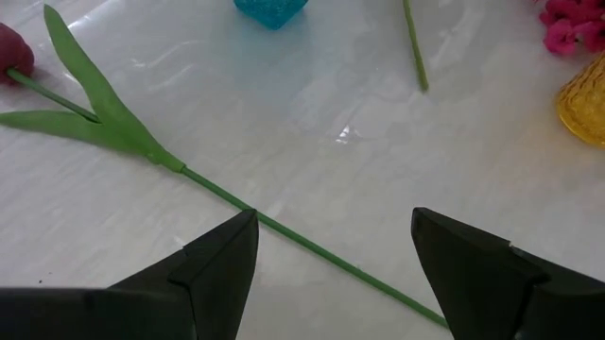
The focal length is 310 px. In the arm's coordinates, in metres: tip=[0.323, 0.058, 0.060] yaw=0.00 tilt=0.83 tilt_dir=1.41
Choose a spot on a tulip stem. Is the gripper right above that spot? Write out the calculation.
Tulip stem: pixel (283, 231)
Spot straight below the gripper: (305, 260)
Gap right in the image ≈ -0.013 m
Gap up in the image ≈ 0.015 m
Image right, in the arm's axes = (cos(yaw), sin(yaw)) = (cos(0.00), sin(0.00)) = (1.000, 0.000)
Image up, in the arm's axes = (-sin(yaw), cos(yaw)) = (0.000, 1.000)
Move = gap right * image right + gap up * image up = -0.013 * (1.000, 0.000) + 0.015 * (0.000, 1.000) = (-0.013, 0.015) m
Goal = tip + move = (0.323, 0.058) + (-0.013, 0.015) = (0.310, 0.073) m
Distance to move = sqrt((-0.013)^2 + 0.015^2) = 0.01985 m
Lined up (within 0.02 m)? 0.01985 < 0.02, so yes
